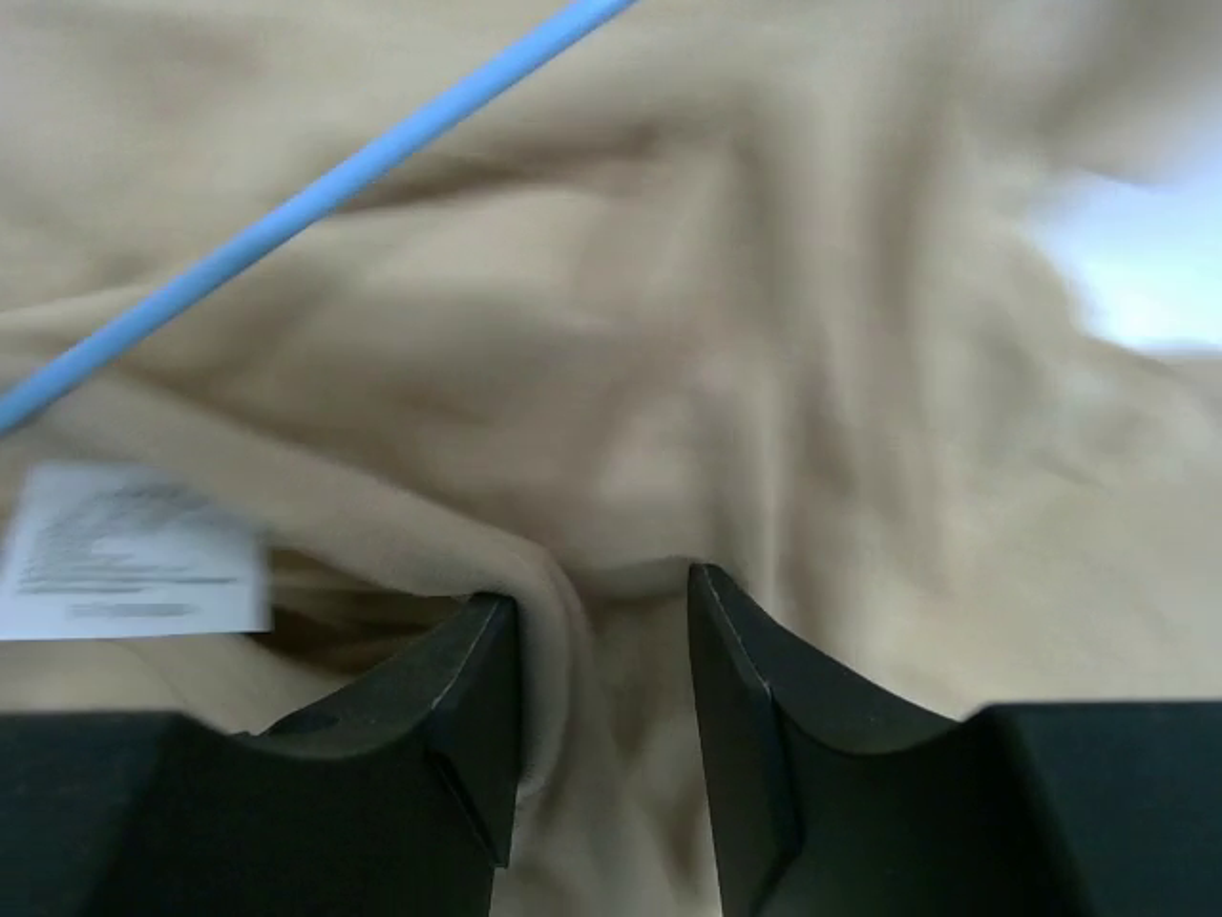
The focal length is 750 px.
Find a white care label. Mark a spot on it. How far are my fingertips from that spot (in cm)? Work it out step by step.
Where the fingertips would meet: pixel (610, 577), depth ~ 14.9 cm
White care label: pixel (117, 553), depth ~ 14.0 cm
Ahead = object depth - fingertip depth = 14.0 - 14.9 = -0.9 cm
Right of the fingertips ~ -9.3 cm
Down from the fingertips ~ -0.6 cm
Distance = sqrt(ahead**2 + right**2 + down**2) = sqrt((-0.9)**2 + (-9.3)**2 + (-0.6)**2) = 9.4 cm
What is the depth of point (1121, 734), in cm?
3.3
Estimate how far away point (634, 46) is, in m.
0.147
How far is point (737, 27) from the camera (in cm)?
14.6
